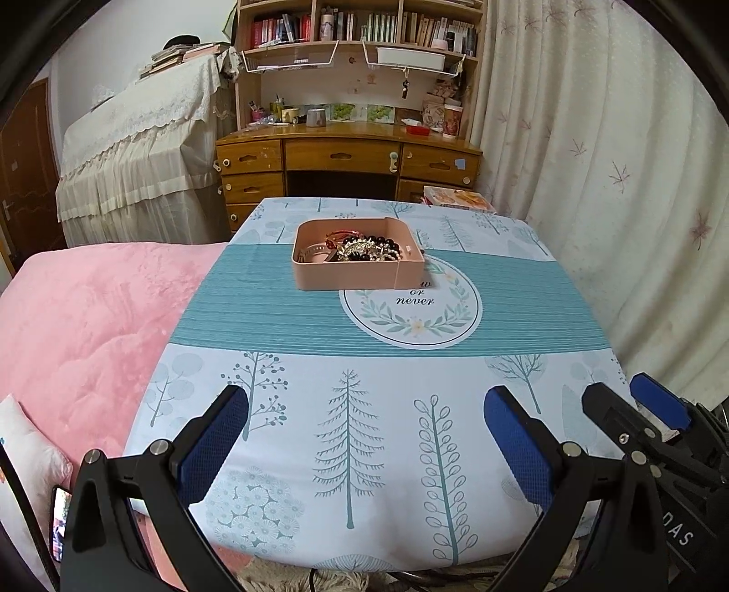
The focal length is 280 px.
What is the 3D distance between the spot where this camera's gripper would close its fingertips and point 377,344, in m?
0.194

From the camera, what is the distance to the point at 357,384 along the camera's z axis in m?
0.285

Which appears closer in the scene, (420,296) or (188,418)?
(188,418)

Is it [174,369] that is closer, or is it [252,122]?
[174,369]

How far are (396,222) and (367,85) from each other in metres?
1.341

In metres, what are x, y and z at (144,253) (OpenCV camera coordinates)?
(-0.673, -0.171, 0.658)

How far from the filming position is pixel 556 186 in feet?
1.875

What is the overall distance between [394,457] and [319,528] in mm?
95

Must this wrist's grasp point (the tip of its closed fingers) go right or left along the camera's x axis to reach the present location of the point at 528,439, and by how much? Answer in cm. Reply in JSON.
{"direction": "right", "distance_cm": 5.3}

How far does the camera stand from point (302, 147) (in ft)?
3.357

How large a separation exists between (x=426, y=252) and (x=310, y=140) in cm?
86.7

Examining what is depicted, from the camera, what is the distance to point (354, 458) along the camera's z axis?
22.8 cm

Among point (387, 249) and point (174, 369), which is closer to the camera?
point (174, 369)

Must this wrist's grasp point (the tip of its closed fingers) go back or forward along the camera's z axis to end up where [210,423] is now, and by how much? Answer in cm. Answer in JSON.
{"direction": "back", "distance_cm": 5.2}

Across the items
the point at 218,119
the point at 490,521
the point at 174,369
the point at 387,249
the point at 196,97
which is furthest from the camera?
the point at 218,119

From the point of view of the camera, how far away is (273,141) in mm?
996

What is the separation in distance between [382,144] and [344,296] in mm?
907

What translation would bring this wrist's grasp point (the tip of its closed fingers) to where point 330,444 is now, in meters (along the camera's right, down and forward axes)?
(-0.030, 0.090, 0.106)

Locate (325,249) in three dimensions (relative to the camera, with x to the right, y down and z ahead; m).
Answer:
(-0.060, -0.096, 0.444)

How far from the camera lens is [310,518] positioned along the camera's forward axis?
0.605ft

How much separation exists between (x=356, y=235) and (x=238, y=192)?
1.015 metres

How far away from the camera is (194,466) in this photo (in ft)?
0.211

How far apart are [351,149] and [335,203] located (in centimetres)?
60.0

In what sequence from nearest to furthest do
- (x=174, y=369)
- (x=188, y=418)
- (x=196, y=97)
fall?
(x=188, y=418) → (x=174, y=369) → (x=196, y=97)

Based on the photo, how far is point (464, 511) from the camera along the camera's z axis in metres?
0.189

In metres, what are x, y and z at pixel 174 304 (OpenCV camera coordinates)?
(-0.418, -0.010, 0.522)

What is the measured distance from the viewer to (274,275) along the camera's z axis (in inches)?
16.02
